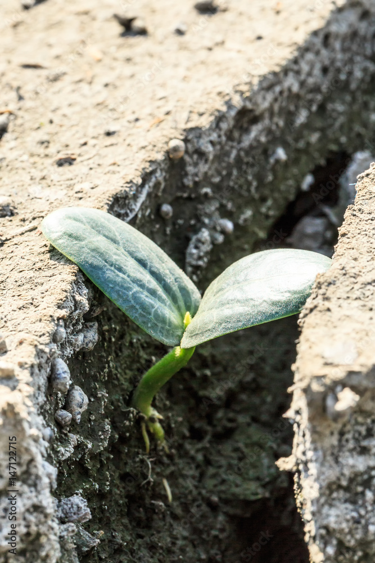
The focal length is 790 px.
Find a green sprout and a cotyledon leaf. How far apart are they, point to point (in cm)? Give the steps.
Green sprout: pixel (176, 293), depth ≈ 17.0 cm
Cotyledon leaf: pixel (126, 269), depth ≈ 16.2 cm
Difference in the image plane ≈ 1.1 cm
Depth difference = 17.0 - 16.2 = 0.8 cm
Total distance = sqrt(difference in the image plane^2 + depth difference^2) = sqrt(1.1^2 + 0.8^2) = 1.4 cm
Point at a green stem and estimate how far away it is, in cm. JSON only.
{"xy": [156, 384], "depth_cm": 17.1}
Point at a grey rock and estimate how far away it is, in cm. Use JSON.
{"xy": [60, 376], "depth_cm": 15.1}
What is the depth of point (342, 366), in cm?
13.6
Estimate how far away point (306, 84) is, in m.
0.233
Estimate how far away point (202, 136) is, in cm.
20.2
